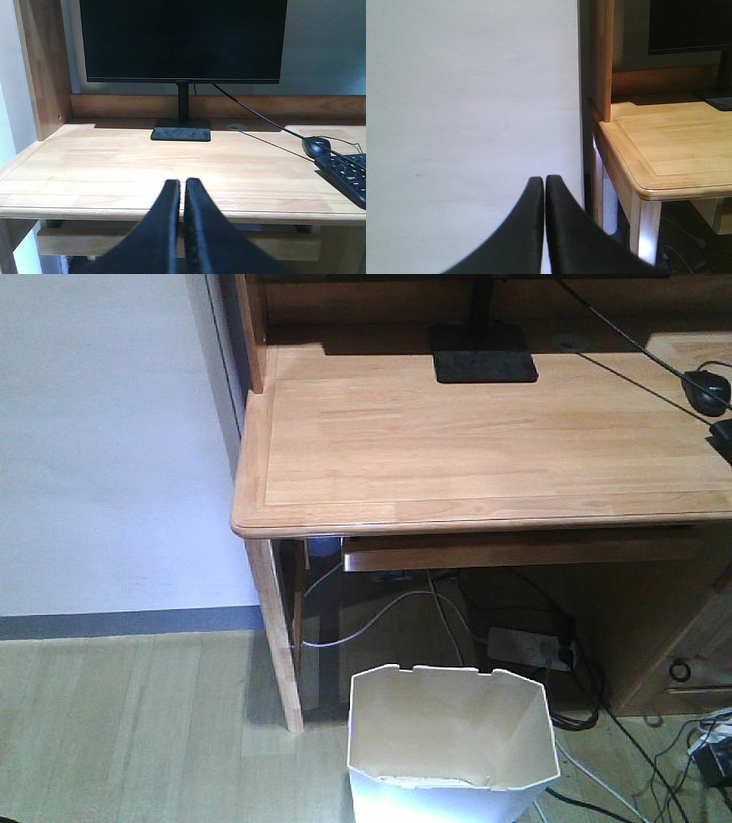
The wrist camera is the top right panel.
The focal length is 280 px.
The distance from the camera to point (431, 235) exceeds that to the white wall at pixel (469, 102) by 16.4 centimetres.
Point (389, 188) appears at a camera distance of 84.4 centimetres.
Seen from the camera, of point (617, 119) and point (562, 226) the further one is point (617, 119).
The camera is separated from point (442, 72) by 71.7 centimetres.
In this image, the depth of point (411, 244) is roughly 92.5 centimetres.
